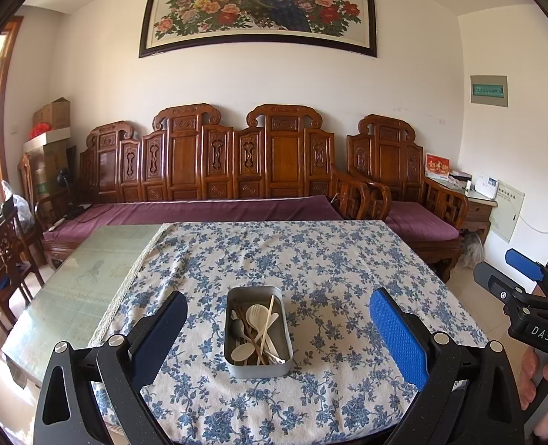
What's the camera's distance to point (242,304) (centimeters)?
It's about 51.7 centimeters away.
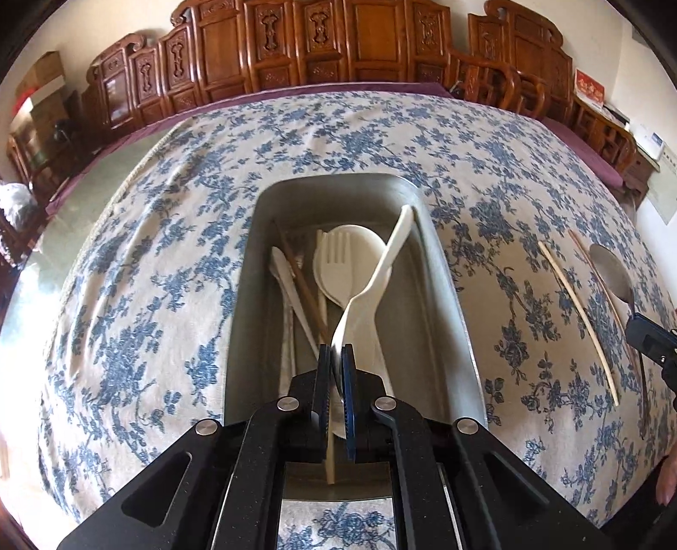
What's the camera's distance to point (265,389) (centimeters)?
It's about 15.2 centimeters away.
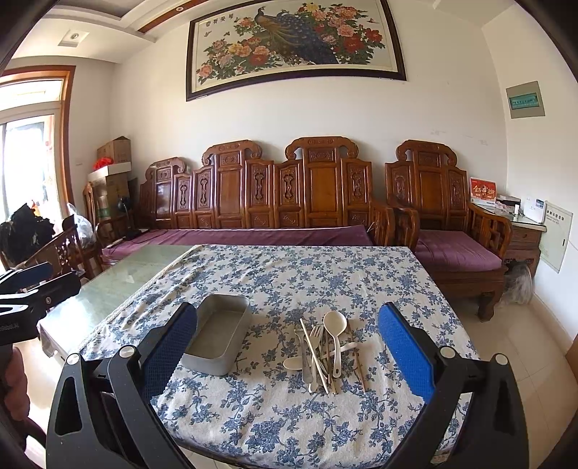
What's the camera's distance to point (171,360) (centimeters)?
It's about 7.6 centimeters away.
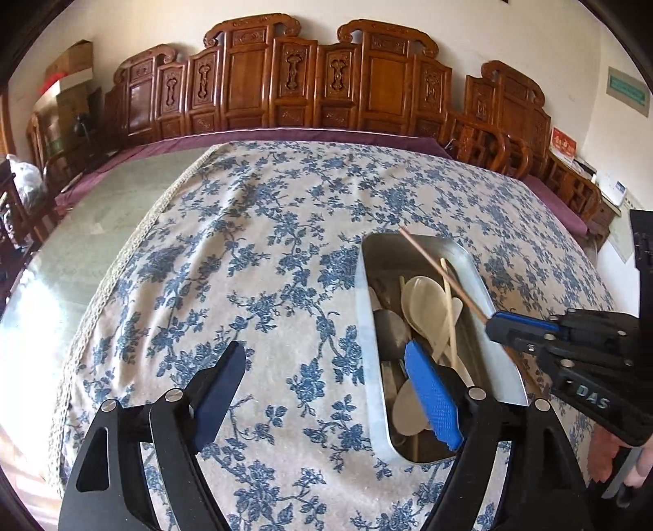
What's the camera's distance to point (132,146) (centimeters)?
It's about 104.6 centimeters away.
